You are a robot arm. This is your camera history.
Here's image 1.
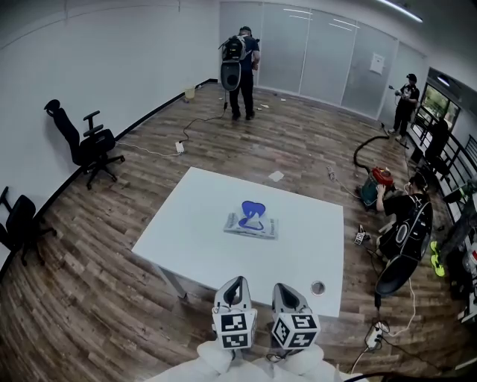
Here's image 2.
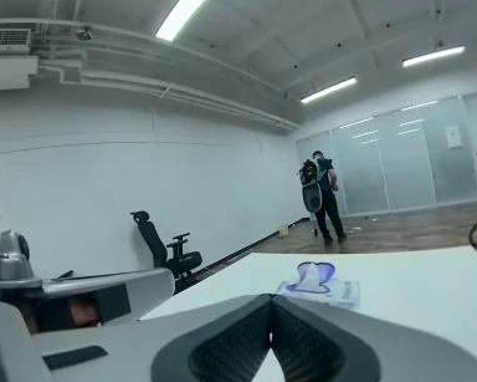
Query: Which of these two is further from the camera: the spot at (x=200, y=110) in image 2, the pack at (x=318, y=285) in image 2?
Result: The spot at (x=200, y=110) in image 2
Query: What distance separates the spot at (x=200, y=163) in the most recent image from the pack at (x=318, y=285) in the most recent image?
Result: 305 cm
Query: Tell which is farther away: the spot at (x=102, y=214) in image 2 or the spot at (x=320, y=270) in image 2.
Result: The spot at (x=102, y=214) in image 2
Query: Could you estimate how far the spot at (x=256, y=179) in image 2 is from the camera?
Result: 404 cm
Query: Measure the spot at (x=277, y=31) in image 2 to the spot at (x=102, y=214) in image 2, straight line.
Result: 373 cm
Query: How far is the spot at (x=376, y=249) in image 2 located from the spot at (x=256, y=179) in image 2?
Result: 270 cm
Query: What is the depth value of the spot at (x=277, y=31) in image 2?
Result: 260 cm
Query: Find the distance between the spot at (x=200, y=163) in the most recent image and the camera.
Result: 324 cm
